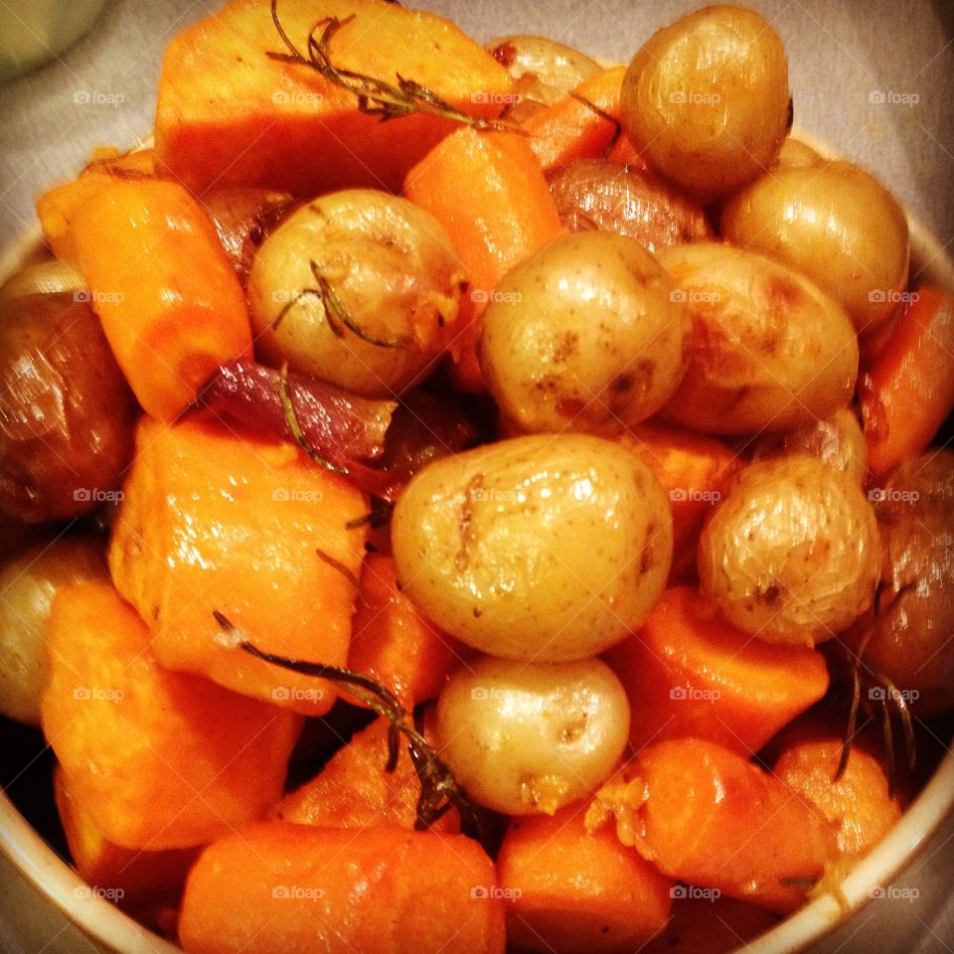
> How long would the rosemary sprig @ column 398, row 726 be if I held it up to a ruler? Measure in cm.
5.1 cm
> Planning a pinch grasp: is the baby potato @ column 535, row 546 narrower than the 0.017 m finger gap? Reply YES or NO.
NO
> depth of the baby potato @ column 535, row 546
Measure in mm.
197 mm
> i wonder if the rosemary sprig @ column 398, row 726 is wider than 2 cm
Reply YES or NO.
NO
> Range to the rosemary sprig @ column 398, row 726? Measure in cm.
20.2 cm
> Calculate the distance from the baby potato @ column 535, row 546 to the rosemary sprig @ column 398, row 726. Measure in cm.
3.4 cm
